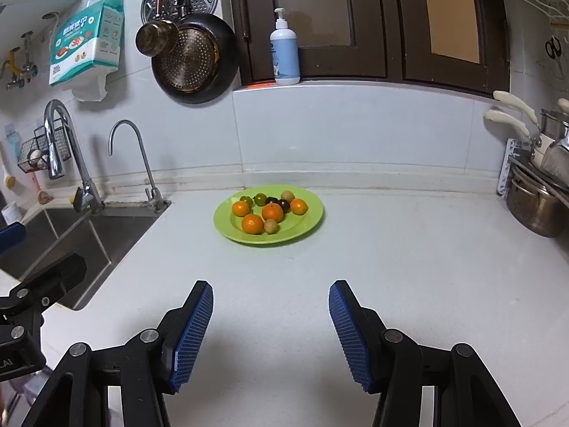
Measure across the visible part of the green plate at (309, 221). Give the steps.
Actual size ≈ 21.7 cm
Edge pixels: (213, 221), (324, 208)
Apparent size = √((324 - 213)² + (221 - 208)²) = 112 px
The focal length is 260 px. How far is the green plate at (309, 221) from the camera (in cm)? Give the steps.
Depth = focal length · actual size / apparent size = 260 · 21.7 / 112 = 50.4 cm
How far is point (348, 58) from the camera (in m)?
0.507
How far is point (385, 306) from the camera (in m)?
0.307
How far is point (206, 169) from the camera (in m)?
0.660
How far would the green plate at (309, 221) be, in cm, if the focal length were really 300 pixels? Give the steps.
Depth = focal length · actual size / apparent size = 300 · 21.7 / 112 = 58.1 cm
